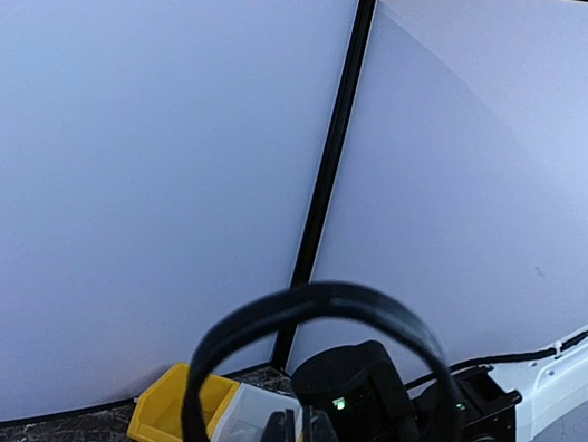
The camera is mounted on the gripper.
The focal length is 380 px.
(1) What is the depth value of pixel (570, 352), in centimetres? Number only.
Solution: 24.6
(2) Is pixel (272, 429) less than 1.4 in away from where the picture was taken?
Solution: no
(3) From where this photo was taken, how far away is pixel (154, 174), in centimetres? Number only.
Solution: 56.7
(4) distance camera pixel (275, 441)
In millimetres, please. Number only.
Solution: 75
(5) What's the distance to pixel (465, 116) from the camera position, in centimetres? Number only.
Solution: 69.8
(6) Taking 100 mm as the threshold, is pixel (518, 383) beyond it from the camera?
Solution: yes
